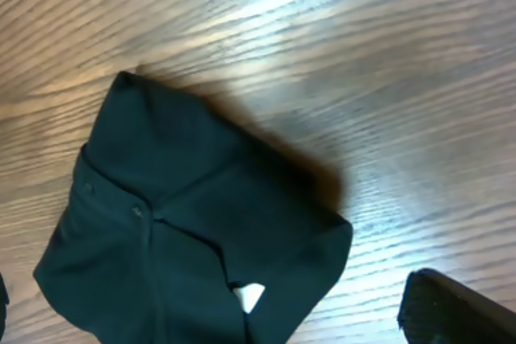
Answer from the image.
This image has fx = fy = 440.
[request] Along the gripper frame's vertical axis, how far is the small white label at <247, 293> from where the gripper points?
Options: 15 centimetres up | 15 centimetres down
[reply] 15 centimetres down
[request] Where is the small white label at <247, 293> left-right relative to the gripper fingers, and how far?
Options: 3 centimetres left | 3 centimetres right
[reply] 3 centimetres right
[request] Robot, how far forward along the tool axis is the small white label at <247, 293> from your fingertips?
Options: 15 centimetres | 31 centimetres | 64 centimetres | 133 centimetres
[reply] 15 centimetres
